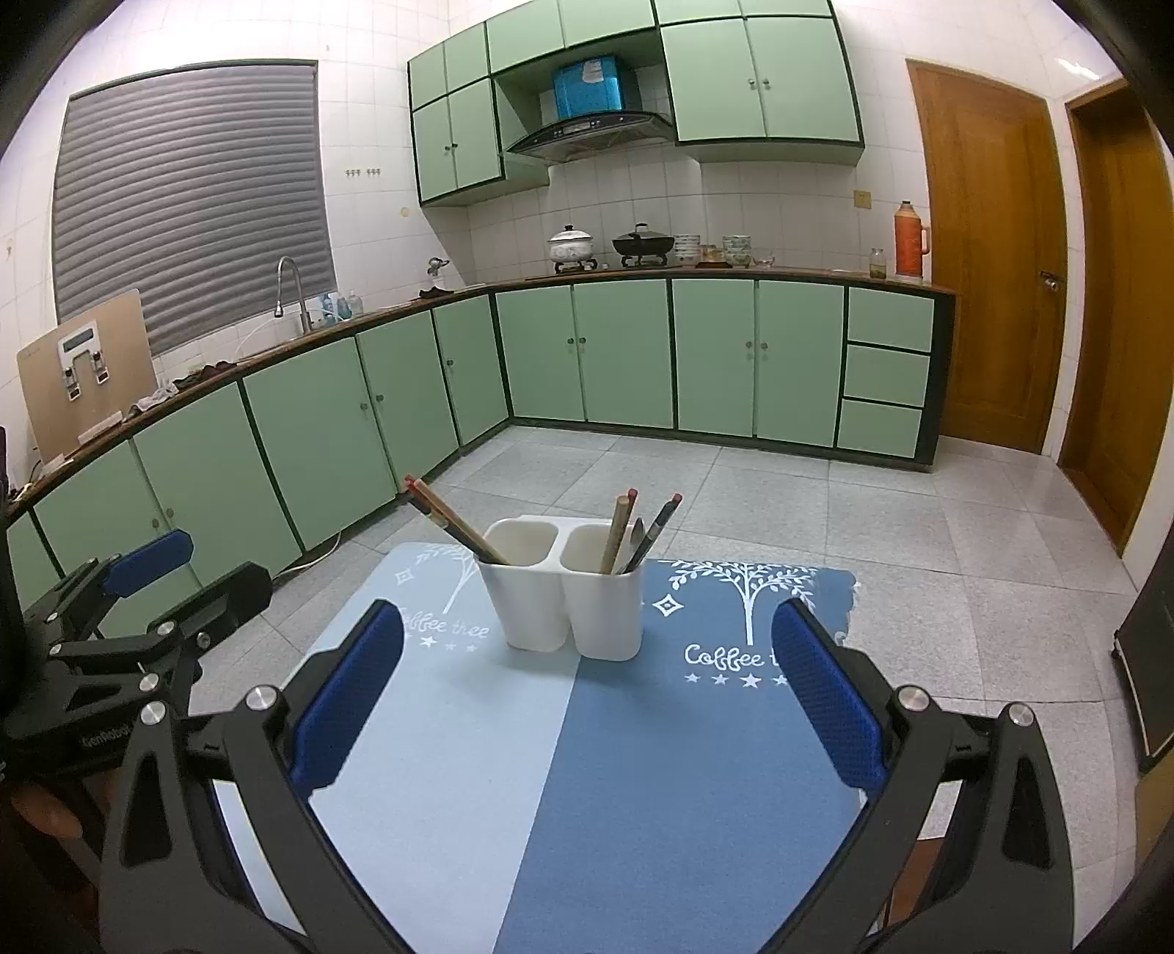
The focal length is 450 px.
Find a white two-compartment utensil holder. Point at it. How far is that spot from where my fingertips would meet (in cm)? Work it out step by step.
Where the fingertips would meet: pixel (592, 604), depth ≈ 12.9 cm
White two-compartment utensil holder: pixel (552, 591), depth ≈ 38.7 cm
Ahead = object depth - fingertip depth = 38.7 - 12.9 = 25.8 cm
Right of the fingertips ≈ -3.4 cm
Down from the fingertips ≈ 6.1 cm
Distance = √(ahead² + right² + down²) = √(25.8² + (-3.4)² + 6.1²) = 26.7 cm
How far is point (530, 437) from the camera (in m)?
2.28
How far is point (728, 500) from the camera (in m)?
1.58
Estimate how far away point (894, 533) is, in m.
1.26
